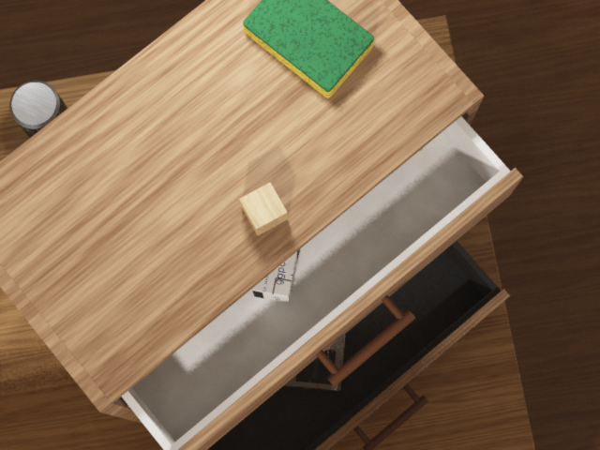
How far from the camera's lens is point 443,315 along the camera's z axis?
1.662 metres

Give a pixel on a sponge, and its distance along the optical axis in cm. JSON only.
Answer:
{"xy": [310, 39], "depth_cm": 117.8}

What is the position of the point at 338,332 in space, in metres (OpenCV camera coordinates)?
(0.037, 0.102, 1.177)

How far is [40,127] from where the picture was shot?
1.612 metres

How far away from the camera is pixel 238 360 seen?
1.245m

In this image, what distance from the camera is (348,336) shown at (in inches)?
65.27

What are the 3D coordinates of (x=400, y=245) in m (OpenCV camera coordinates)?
(0.103, 0.021, 1.266)

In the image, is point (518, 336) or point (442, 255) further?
point (518, 336)

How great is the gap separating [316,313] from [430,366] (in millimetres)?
452

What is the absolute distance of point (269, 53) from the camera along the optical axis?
1203mm

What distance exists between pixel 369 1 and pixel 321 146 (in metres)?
0.154

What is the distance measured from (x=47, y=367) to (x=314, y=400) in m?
0.363

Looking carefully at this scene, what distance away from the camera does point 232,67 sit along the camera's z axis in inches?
47.29

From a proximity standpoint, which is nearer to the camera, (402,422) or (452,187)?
(452,187)

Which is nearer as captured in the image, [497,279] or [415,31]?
[415,31]

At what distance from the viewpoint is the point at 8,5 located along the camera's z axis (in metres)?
2.521

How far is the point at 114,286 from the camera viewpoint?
1161 mm

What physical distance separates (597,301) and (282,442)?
97.7 centimetres
